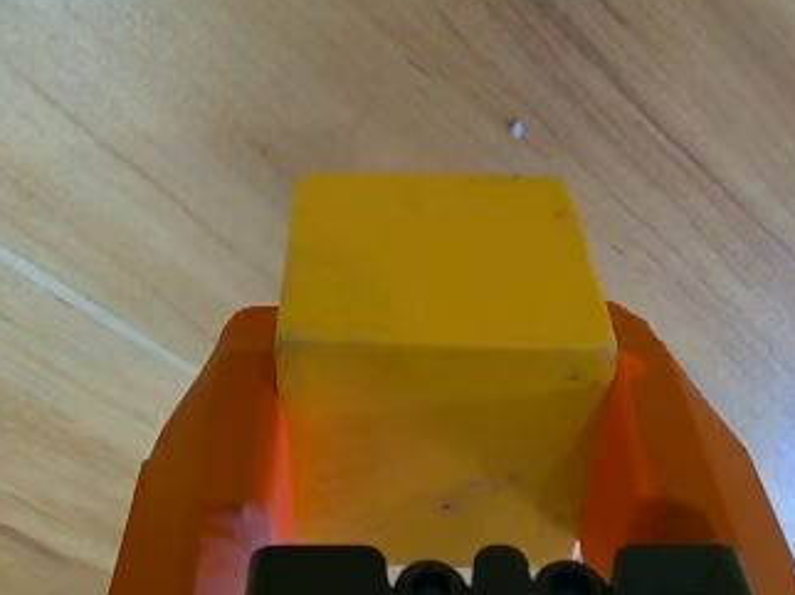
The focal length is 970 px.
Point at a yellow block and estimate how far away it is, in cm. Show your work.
Location: (448, 337)
Edge pixels: (280, 370), (611, 370)
Apparent size = 611 − 280 = 331 px
Real size ≈ 4.1 cm
Distance from the camera = focal length × real size ÷ apparent size = 970 × 4.1 ÷ 331 = 12.0 cm
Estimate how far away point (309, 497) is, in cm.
13.6
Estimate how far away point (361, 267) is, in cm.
12.9
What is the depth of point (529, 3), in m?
0.16
